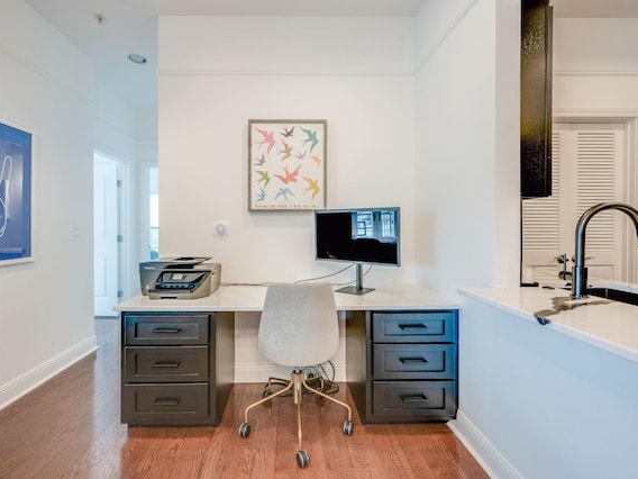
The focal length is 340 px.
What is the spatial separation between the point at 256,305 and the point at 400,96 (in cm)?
194

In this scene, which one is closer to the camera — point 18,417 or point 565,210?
point 18,417

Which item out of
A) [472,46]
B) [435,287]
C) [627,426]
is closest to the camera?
[627,426]

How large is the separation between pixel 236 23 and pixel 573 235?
10.0 ft

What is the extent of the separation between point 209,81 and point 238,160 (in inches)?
25.4

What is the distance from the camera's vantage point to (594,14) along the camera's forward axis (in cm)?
245

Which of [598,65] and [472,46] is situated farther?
[598,65]

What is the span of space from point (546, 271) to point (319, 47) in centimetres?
239

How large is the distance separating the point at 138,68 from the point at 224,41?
134 cm

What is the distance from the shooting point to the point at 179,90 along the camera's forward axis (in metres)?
2.63

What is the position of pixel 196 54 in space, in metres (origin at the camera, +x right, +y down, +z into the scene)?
(-0.95, -1.42, 2.62)

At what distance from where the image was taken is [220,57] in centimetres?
263

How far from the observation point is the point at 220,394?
83.9 inches

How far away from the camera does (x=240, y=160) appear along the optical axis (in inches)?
105

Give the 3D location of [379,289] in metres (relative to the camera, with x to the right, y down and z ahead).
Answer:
(0.43, 0.36, 2.45)

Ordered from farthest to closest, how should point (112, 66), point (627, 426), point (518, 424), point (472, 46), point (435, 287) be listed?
point (112, 66), point (435, 287), point (472, 46), point (518, 424), point (627, 426)

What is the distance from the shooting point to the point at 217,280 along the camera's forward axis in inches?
94.6

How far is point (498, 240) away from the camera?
1.65 metres

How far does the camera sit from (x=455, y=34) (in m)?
2.02

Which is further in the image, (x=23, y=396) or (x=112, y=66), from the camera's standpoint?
(x=112, y=66)

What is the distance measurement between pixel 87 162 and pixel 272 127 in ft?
6.51

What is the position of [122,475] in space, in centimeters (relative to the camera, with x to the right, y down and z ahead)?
(-95, 114, 165)

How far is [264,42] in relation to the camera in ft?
8.66
